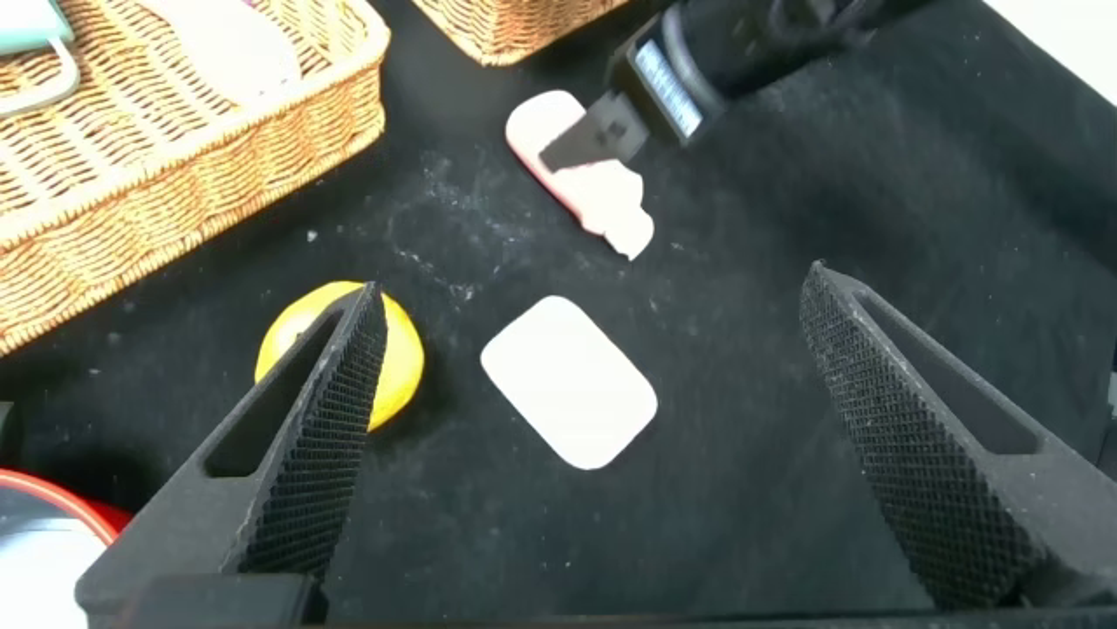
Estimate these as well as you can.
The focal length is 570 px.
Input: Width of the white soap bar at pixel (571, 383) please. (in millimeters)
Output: I'd say 88 millimeters.
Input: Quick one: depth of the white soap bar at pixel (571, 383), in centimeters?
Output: Around 29.5 centimeters.
